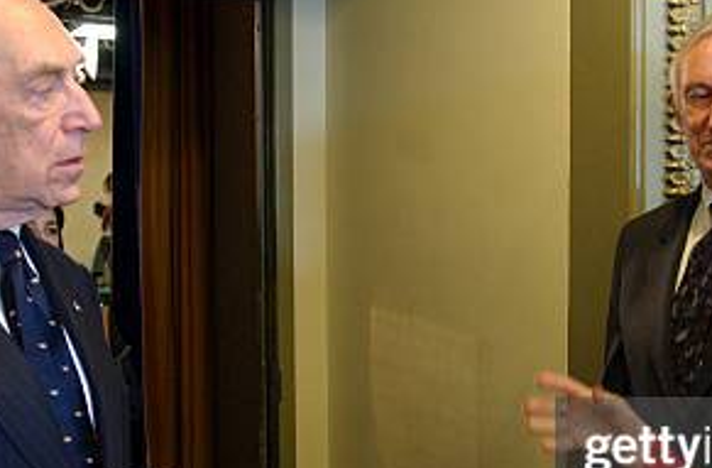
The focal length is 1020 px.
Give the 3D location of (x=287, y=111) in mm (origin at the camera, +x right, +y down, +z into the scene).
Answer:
(-184, -331, 2849)

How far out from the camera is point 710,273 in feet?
5.17

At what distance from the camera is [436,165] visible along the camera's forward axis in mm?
2442

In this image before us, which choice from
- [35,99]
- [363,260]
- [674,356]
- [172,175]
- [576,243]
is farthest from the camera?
[172,175]

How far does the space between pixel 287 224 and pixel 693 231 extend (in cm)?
141

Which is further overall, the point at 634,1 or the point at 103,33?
the point at 103,33

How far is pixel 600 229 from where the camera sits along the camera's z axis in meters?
1.89

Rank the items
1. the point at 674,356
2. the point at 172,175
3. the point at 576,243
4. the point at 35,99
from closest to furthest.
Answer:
the point at 35,99, the point at 674,356, the point at 576,243, the point at 172,175

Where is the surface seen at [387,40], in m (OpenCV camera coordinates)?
(0.08, -0.49, 2.63)

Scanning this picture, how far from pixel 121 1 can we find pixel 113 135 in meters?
0.44

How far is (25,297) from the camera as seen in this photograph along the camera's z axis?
123cm

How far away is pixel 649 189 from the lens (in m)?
1.81

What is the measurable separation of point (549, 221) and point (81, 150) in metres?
1.08

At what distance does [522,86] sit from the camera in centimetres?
214

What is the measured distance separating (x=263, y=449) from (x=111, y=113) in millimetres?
1344

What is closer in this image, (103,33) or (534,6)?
(534,6)

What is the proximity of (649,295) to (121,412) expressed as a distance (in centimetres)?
85

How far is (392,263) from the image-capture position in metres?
2.61

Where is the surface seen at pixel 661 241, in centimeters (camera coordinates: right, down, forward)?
(51, 1, 167)

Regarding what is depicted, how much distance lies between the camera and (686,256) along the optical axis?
5.36 ft

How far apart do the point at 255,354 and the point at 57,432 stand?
181 cm

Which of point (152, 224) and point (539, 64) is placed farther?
point (152, 224)

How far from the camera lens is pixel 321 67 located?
2.90 meters
